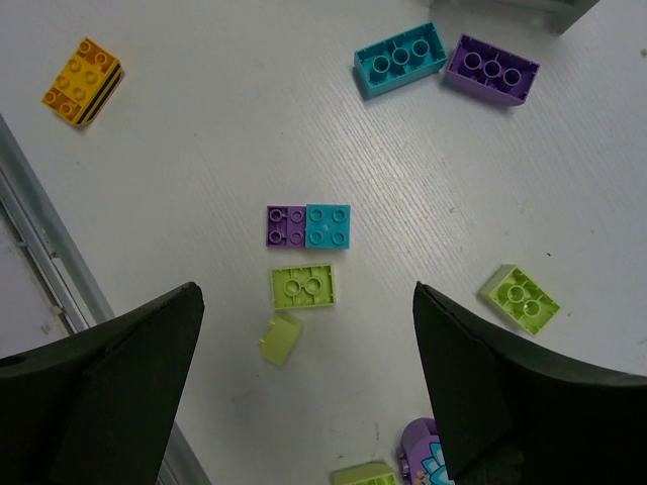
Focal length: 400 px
Q1. After mirroring the image left-to-right, which would appear higher, the lime green brick located at (303, 287) or the long teal brick located at (402, 58)?
A1. the long teal brick

Q2. From the camera's view, which side of the lime green brick located at (303, 287) should I push, left or right, to slide it toward the long teal brick located at (402, 58)?
A2. left

Q3. If I put my fingers on the right side of the long teal brick located at (402, 58), from the camera's view, are they between the long teal brick located at (402, 58) and the lime green brick located at (303, 287)?
A3. no

Q4. If the robot kept only the right half of the image, would the purple brick located at (493, 69) still be visible?
A4. yes

Q5. If the purple brick located at (493, 69) slid sideways at a constant speed, which way, right or left, would get it out of the photo later?
A5. left

